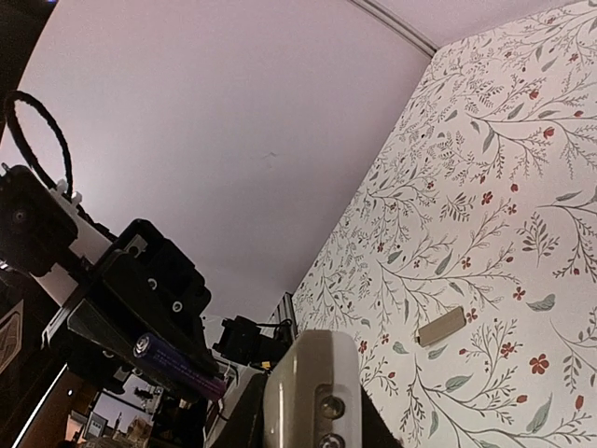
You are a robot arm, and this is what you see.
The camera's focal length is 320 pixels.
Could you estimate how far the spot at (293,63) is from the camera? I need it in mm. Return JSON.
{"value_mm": 666}

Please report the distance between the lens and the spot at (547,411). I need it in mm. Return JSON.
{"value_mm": 150}

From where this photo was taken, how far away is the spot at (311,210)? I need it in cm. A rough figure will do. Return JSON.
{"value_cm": 76}

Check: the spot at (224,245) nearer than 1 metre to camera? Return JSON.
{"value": true}

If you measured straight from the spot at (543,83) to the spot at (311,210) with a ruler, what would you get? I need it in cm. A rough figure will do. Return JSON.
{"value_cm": 57}

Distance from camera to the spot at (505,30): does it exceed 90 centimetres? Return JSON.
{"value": false}

